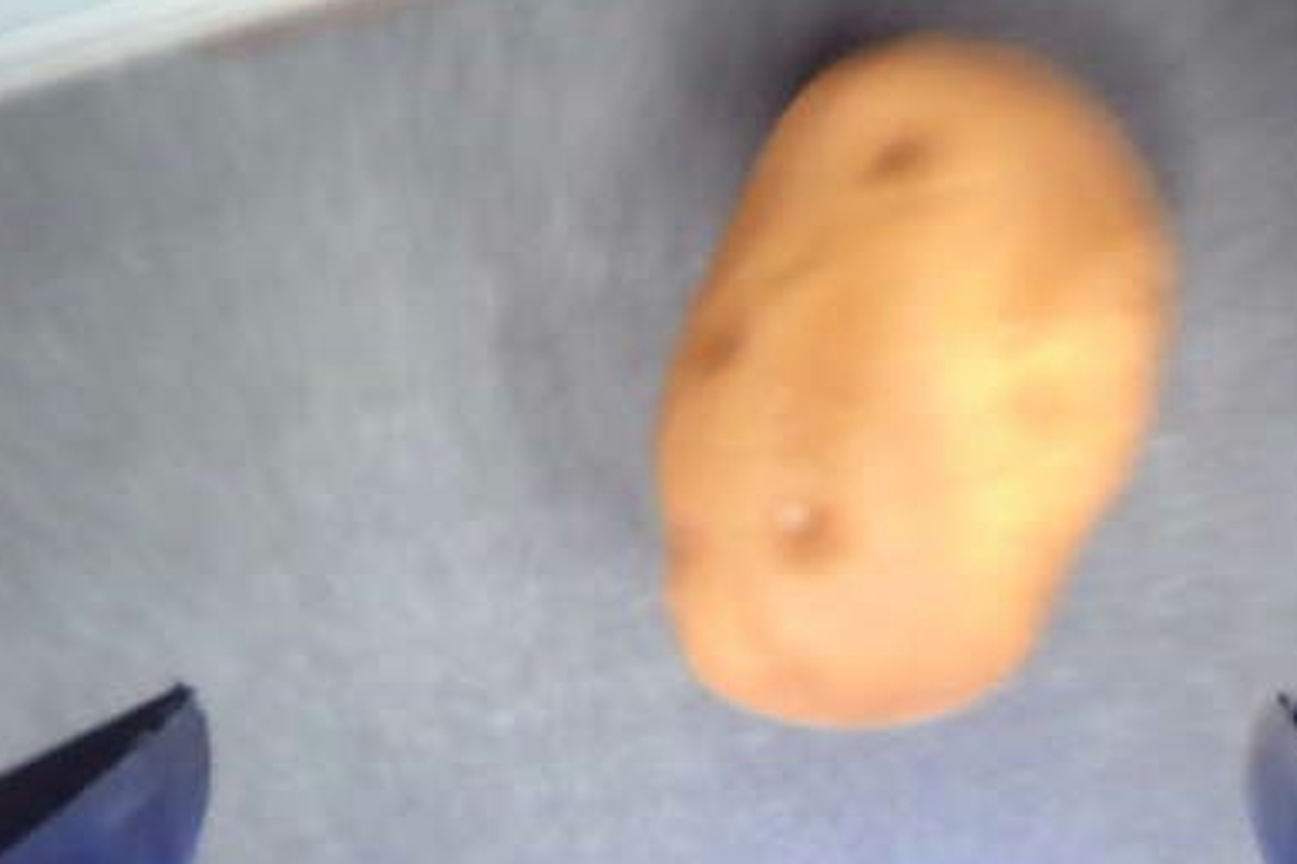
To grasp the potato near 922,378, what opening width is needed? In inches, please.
2.4 in
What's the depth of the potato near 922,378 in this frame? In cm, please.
19.1 cm
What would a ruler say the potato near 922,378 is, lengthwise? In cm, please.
9.3 cm
